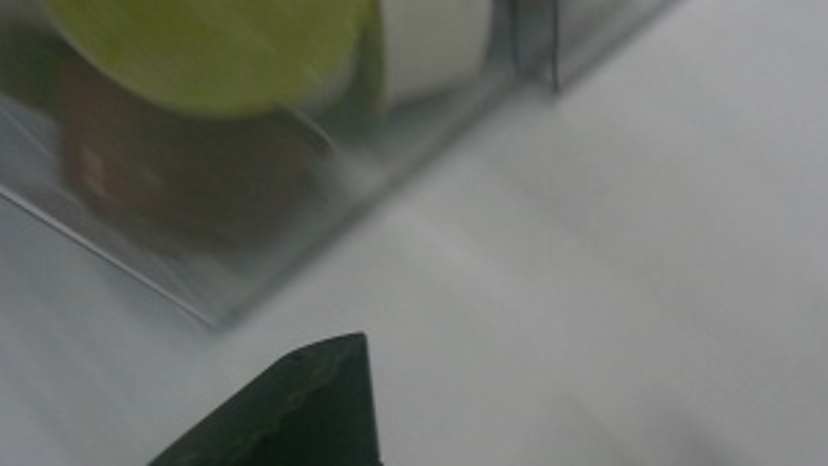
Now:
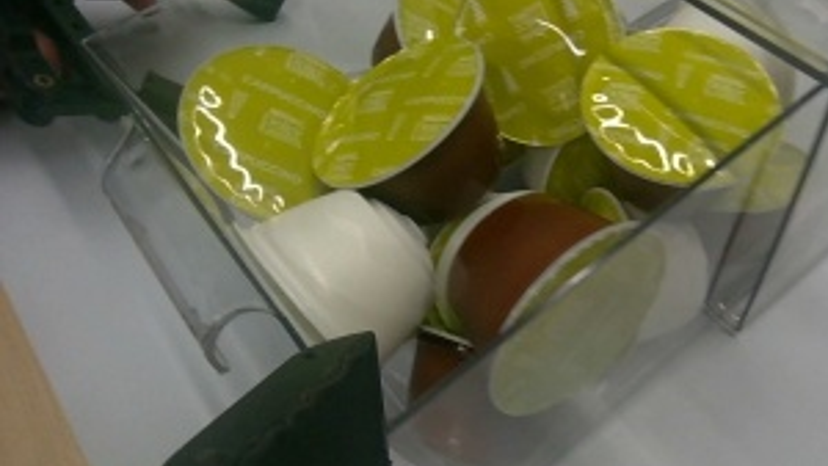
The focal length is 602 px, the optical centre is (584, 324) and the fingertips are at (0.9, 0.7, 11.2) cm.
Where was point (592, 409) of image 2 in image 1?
[356, 184]
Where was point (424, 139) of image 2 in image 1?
out of view
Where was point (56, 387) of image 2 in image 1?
out of view
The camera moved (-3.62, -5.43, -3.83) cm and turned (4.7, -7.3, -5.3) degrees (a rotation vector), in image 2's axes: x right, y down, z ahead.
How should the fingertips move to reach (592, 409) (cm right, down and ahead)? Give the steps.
Same point in image 1: (356, 184)
Lens distortion: small
Corrected for the turn = (356, 184) rotated by (-4.7, 7.3, 5.3) degrees = (454, 224)
Parallax in y = 224 - 409 = -185 px
Pixels from centre = 224 - 324 = -100 px
Depth = (focal length * move down - pixels from centre * move ahead) / parallax = (602 * (-5.43) - (-100) * (-3.83)) / (-185) = (-3268.86 - 383) / (-185) = -3651.86 / (-185) = 19.7 cm
Right of the camera = (x - centre x) * depth / focal length = (592 - 584) * 19.7 / 602 = 0.3 cm
Down from the camera = (y - centre y) * depth / focal length = (409 - 324) * 19.7 / 602 = 2.8 cm
Offset = (right, down, depth) - fingertips = (0.3, 2.8, 19.7) - (0.9, 0.7, 11.2) = (-0.6, 2.1, 8.5) cm
Between the fingers? no
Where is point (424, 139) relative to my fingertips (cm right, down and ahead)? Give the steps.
Same point in image 1: out of view, so can't triangulate
Estimated depth ≈ 14.3 cm
Right of the camera = (x - centre x) * depth / focal length = (424 - 584) * 14.3 / 602 = -3.8 cm
Down from the camera = (y - centre y) * depth / focal length = (139 - 324) * 14.3 / 602 = -4.4 cm
Offset = (right, down, depth) - fingertips = (-3.8, -4.4, 14.3) - (0.9, 0.7, 11.2) = (-4.7, -5.1, 3.1) cm
Between the fingers? no
